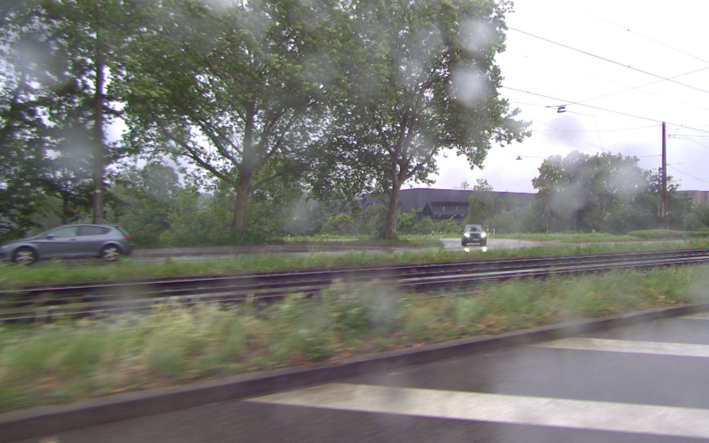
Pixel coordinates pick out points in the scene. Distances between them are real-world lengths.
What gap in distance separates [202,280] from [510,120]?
2282 centimetres

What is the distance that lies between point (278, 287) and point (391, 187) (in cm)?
2475

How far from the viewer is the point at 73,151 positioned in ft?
80.5

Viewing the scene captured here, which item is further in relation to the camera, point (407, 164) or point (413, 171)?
point (413, 171)

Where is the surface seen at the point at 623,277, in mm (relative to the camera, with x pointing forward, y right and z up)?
(7568, 4613, -922)

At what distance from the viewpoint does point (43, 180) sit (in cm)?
2757

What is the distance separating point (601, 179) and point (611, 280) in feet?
214

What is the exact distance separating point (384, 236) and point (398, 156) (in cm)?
563

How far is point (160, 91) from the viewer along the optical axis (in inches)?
788

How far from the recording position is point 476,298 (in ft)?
19.8

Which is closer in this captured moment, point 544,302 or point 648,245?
point 544,302

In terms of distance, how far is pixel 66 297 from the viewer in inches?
322

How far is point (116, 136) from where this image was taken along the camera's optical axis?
3066 centimetres

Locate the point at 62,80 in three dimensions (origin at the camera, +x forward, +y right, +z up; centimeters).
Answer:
(2527, -1509, 709)

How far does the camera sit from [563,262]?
555 inches

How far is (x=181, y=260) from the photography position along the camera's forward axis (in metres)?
11.8

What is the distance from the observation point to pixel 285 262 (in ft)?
41.0

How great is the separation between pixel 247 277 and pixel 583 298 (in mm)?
7508

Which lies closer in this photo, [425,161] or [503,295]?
[503,295]

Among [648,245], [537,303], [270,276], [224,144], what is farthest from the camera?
[224,144]

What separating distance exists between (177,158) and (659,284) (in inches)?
1306

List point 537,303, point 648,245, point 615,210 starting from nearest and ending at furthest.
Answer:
point 537,303 → point 648,245 → point 615,210

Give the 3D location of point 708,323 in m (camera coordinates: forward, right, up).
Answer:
(7.28, 5.93, -1.64)
